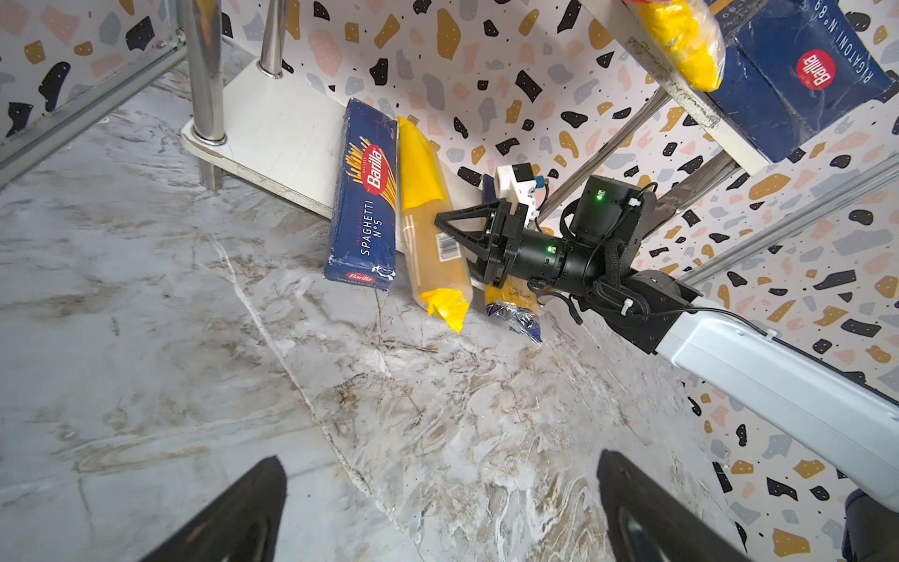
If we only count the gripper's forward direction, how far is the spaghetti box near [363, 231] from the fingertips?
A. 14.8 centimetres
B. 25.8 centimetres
B. 25.8 centimetres
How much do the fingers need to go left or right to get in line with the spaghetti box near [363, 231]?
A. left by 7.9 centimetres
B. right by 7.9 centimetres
A. left by 7.9 centimetres
